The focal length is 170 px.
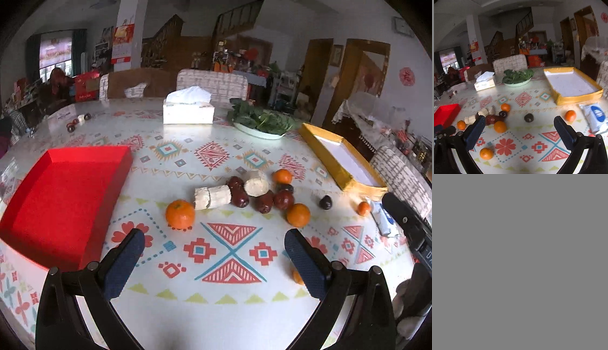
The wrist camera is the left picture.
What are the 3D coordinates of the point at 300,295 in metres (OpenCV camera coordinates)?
(0.103, 0.137, 0.146)

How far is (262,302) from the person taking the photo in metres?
0.141

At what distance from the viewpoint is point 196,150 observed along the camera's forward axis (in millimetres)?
342

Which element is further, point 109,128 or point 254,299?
point 109,128

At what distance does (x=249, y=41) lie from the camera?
3.129 m

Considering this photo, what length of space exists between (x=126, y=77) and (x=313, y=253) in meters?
1.073

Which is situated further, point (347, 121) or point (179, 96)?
point (347, 121)

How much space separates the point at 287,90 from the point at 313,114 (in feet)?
3.358

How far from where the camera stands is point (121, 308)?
0.370 ft

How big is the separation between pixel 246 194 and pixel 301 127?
1.422 feet

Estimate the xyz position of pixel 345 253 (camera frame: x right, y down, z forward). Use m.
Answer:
(0.212, 0.117, 0.189)

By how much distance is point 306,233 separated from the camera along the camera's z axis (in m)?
0.217

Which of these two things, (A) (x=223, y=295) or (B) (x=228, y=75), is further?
(B) (x=228, y=75)

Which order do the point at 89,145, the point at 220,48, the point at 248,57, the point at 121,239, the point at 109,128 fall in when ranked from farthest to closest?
the point at 248,57, the point at 220,48, the point at 109,128, the point at 89,145, the point at 121,239

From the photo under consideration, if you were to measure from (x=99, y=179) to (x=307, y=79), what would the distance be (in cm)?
402.5

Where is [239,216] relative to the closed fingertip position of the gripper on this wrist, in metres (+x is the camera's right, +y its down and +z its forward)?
(0.034, 0.015, 0.098)

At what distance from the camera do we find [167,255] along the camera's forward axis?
0.172 m

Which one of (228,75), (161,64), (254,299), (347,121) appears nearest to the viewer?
(254,299)

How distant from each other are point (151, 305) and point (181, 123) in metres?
0.415

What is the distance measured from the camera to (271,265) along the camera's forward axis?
176 mm

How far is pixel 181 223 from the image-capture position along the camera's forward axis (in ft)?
0.620

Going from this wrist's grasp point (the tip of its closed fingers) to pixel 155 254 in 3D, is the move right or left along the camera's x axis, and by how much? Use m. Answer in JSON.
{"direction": "left", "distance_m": 0.068}

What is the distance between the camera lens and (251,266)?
17.5cm

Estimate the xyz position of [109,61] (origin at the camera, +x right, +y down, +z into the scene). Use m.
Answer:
(-1.665, -1.909, 1.704)

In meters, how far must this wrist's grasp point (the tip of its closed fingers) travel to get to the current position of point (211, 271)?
0.074

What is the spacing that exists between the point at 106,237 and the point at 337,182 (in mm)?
470

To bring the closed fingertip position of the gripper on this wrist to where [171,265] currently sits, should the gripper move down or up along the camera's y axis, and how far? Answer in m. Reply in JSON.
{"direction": "down", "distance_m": 0.058}
